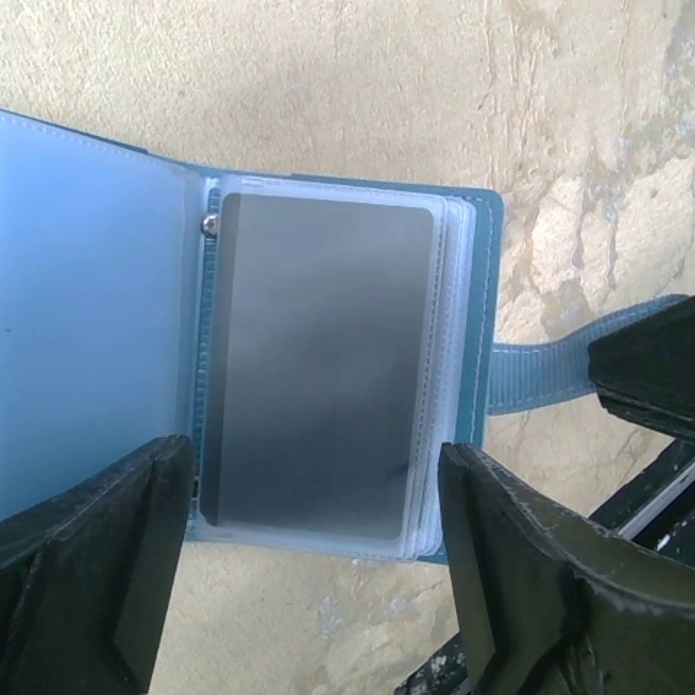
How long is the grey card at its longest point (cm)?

8.4 cm

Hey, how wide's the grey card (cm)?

5.3 cm

